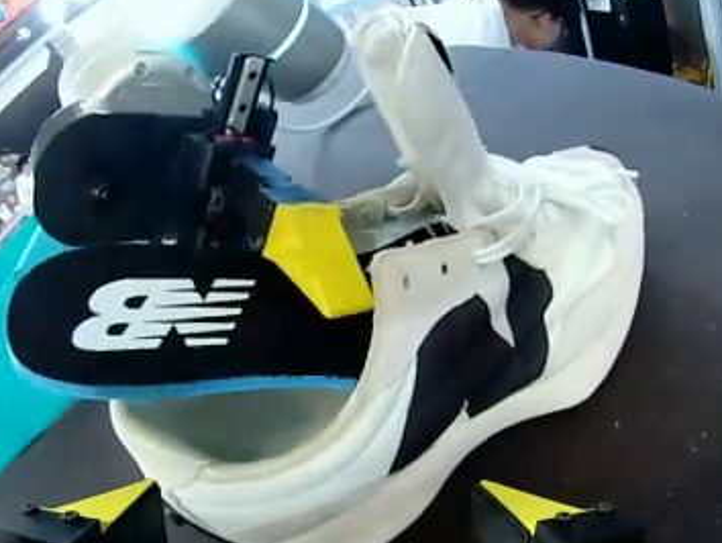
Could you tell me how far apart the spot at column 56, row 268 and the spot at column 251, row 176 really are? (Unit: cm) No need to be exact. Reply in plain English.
The spot at column 251, row 176 lies at a distance from the spot at column 56, row 268 of about 8 cm.

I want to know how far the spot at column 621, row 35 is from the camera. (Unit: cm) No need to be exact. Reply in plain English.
Measured from the camera, the spot at column 621, row 35 is 152 cm away.

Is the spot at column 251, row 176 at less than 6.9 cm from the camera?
no

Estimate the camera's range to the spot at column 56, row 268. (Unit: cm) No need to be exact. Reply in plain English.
In camera coordinates, the spot at column 56, row 268 has a depth of 11 cm.

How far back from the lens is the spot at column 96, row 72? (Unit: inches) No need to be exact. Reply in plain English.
Seen from the camera, the spot at column 96, row 72 lies at a depth of 9 in.

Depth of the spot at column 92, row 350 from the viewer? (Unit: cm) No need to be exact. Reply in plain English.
In this image, the depth of the spot at column 92, row 350 is roughly 9 cm.

